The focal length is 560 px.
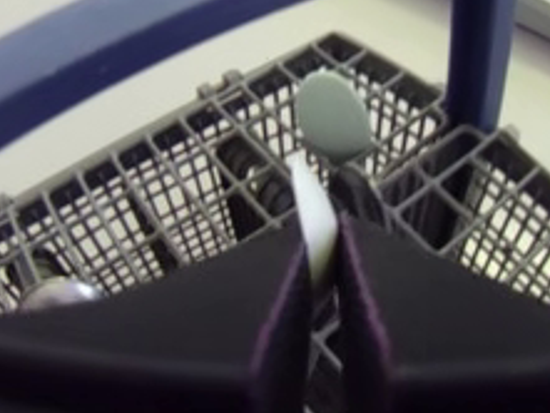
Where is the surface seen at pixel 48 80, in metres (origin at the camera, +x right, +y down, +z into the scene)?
(-0.035, -0.018, 0.079)

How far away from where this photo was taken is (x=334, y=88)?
0.555 feet

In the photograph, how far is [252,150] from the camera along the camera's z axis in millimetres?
186

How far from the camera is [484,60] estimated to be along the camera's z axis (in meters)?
0.162

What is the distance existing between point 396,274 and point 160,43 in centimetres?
5.1

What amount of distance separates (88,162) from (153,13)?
0.119 m

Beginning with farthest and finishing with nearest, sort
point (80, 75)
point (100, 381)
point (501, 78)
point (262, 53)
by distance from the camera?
1. point (262, 53)
2. point (501, 78)
3. point (80, 75)
4. point (100, 381)

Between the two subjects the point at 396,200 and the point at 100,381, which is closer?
the point at 100,381

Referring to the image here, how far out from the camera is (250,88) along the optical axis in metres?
0.198

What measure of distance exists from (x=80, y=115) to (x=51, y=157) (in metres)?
0.041

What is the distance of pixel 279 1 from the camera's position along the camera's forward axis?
0.096m

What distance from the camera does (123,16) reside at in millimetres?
85

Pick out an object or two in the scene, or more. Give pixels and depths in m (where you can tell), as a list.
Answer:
- pale utensil (309,202)
- handle (125,11): 0.085 m

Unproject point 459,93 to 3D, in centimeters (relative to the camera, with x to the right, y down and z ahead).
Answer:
(6.1, -3.7, 17.8)

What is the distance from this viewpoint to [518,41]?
0.391 m

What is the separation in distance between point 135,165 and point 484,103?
12.2cm

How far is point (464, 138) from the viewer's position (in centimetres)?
18.2

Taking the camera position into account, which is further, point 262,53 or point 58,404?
point 262,53
